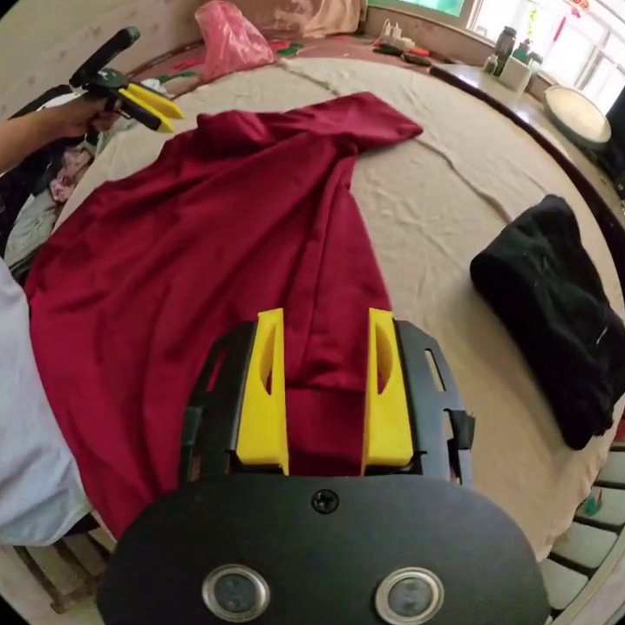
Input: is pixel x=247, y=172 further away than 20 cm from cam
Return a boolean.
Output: True
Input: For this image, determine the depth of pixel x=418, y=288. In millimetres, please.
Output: 249 mm.
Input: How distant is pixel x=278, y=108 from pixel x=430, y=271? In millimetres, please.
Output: 408 mm.
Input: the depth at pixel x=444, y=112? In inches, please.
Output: 15.1 in.
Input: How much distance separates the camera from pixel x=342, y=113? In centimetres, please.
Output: 33.3 cm.
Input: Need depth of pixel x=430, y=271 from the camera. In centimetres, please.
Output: 25.6 cm.
